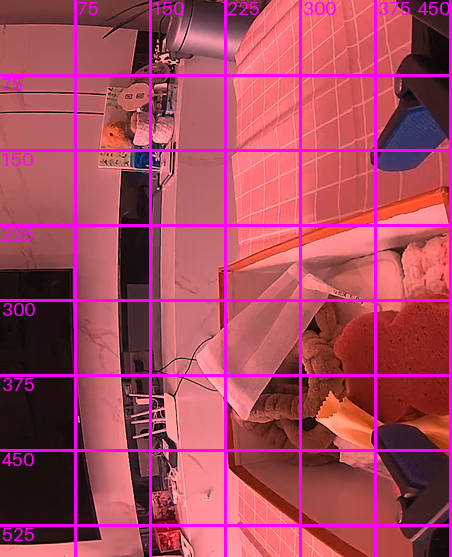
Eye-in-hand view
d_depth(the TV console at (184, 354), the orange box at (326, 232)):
1297 millimeters
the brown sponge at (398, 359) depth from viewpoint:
239 millimeters
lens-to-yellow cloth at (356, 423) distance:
245 millimeters
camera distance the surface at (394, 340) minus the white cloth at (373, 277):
-102 millimeters
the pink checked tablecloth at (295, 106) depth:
497 millimeters
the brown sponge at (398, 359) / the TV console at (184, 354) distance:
1352 millimeters
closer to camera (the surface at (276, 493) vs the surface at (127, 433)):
the surface at (276, 493)
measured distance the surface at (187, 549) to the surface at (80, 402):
811 millimeters
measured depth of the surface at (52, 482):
1478 millimeters
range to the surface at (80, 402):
1638 millimeters
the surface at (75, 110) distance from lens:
1636 millimeters
